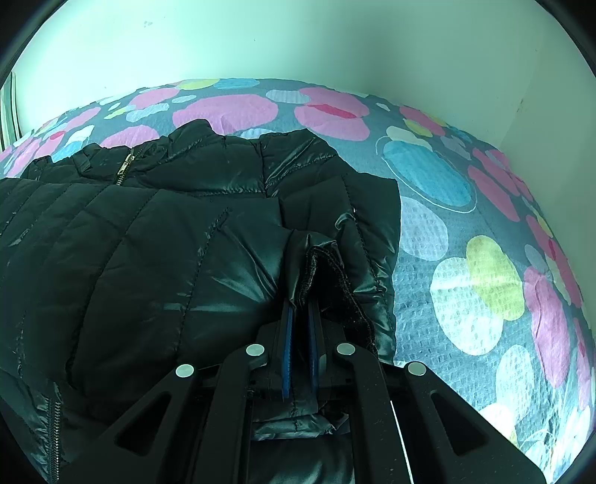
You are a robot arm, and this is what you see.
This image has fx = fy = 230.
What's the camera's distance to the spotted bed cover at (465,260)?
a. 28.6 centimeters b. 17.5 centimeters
b
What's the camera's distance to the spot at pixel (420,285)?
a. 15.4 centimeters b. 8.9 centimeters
a
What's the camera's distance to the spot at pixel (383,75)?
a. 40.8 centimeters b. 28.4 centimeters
a
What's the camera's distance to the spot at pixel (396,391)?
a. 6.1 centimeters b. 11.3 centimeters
a
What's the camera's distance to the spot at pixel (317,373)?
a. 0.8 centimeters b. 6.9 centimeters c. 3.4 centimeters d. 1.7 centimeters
b
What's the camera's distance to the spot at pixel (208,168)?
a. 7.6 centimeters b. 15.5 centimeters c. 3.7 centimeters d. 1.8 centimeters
b
